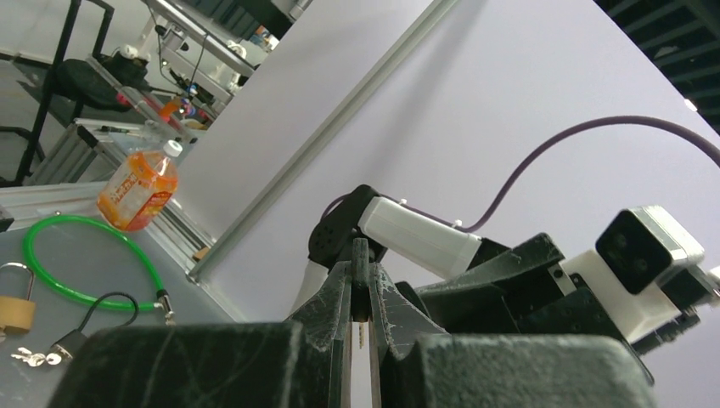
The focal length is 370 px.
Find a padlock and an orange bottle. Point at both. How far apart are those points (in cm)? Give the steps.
Padlock: at (19, 322), depth ≈ 46.5 cm
Orange bottle: at (141, 187), depth ≈ 68.5 cm
Difference across the image ≈ 18.6 cm
Depth difference = 68.5 - 46.5 = 22.0 cm
Straight-line distance = √(difference across the image² + depth difference²) = √(18.6² + 22.0²) = 28.8 cm
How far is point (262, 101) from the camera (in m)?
0.913
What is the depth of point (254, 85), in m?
0.926
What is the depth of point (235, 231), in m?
0.769
